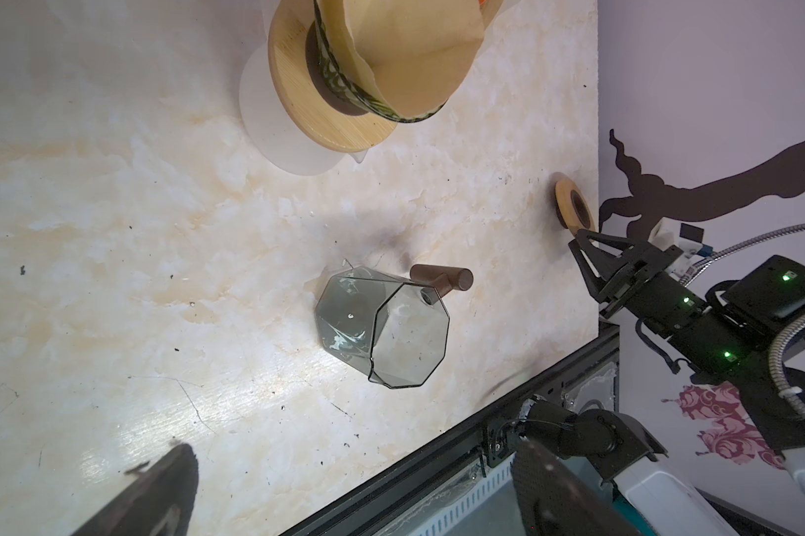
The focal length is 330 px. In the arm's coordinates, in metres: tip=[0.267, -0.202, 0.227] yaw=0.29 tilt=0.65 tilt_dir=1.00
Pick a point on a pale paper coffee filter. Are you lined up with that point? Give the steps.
Pale paper coffee filter: pixel (405, 46)
Spot straight below the gripper: (222, 327)
Offset right in the picture: about 0.093 m
Offset up in the picture: about 0.178 m
Picture right, in the arm's axes = (cos(yaw), sin(yaw)) = (cos(0.29), sin(0.29)) = (0.958, 0.286)
Picture up, in the arm's axes = (-sin(yaw), cos(yaw)) = (-0.286, 0.958)
Move = offset right * picture right + offset up * picture up = 0.093 * (0.958, 0.286) + 0.178 * (-0.286, 0.958) = (0.038, 0.197) m
New position = tip + move = (0.267, -0.202) + (0.038, 0.197) = (0.305, -0.005) m
Length of the move = sqrt(0.038^2 + 0.197^2) = 0.201 m
Lined up (within 0.02 m)? 0.201 >= 0.02, so no
